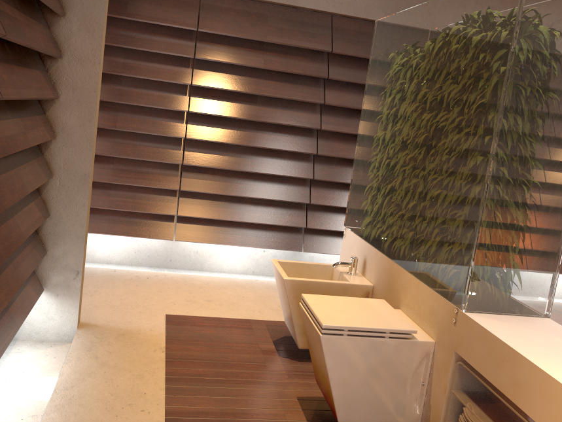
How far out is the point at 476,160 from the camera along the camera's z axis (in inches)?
82.0

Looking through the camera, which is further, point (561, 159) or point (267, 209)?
point (267, 209)

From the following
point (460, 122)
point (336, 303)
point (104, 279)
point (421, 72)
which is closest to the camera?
point (460, 122)

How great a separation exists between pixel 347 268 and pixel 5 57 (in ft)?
6.42

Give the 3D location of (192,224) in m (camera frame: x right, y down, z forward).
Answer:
(-0.66, 0.10, 4.34)

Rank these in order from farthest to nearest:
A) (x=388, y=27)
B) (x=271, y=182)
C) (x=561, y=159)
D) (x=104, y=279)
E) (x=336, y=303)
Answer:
(x=271, y=182) → (x=104, y=279) → (x=388, y=27) → (x=336, y=303) → (x=561, y=159)

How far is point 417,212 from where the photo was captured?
2.52 meters

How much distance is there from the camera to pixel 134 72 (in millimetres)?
4005

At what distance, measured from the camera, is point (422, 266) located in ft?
7.92

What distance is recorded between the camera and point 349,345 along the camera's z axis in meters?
2.18

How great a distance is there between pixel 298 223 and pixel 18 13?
8.88 feet

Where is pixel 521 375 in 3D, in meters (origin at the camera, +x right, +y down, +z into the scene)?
(0.71, 0.49, 1.73)

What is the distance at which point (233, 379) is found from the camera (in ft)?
8.69

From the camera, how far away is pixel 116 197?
4.17 metres

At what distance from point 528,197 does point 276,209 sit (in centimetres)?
256

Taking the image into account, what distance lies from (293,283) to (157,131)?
1.82 m

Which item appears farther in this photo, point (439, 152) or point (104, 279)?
point (104, 279)

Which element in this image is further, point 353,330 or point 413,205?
point 413,205

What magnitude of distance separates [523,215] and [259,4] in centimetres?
283

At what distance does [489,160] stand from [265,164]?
2.47 m

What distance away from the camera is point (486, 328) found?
194cm

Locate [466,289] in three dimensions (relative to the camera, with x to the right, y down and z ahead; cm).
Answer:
(66, 28, 207)

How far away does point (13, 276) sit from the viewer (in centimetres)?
232
